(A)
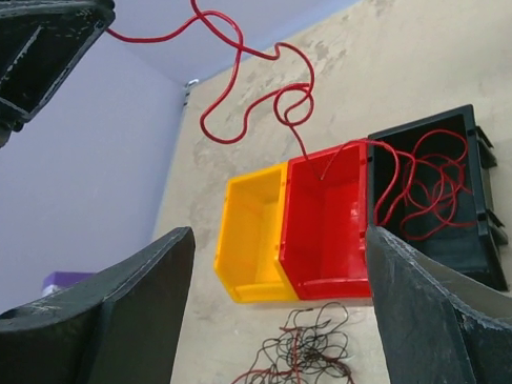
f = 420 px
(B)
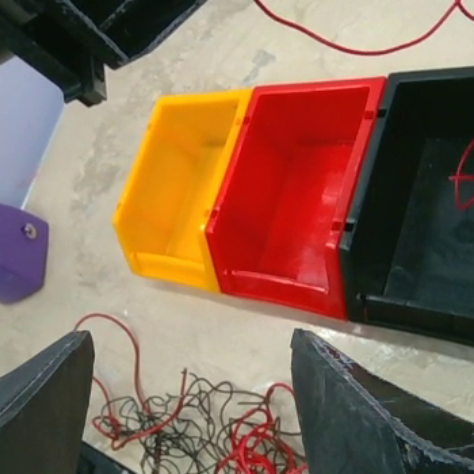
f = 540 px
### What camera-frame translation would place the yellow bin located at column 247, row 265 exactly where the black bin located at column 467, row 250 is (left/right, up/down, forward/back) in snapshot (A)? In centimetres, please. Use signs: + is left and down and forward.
(-24.9, -5.0, -18.0)

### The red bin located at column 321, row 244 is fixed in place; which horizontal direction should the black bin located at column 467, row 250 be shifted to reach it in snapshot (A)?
left

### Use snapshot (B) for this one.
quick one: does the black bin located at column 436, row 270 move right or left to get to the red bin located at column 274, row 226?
left

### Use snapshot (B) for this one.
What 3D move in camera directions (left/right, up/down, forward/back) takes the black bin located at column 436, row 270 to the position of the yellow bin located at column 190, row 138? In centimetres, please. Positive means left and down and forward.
(18.6, -14.3, 17.1)

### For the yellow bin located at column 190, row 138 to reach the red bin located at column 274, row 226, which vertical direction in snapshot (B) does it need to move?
down

